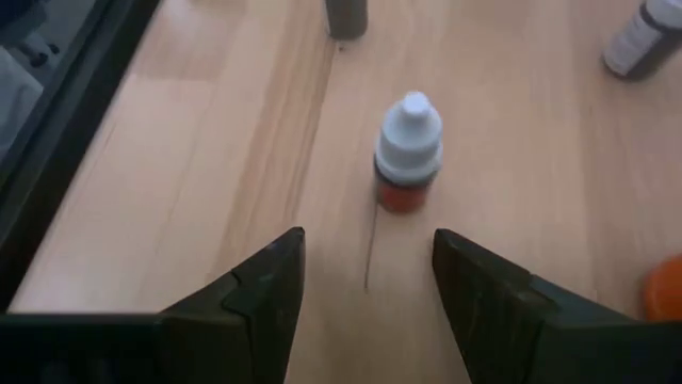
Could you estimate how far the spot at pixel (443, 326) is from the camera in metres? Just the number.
0.098
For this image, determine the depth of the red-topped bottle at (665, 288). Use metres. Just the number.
0.089
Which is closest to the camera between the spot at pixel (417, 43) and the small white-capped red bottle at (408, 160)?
small white-capped red bottle at (408, 160)
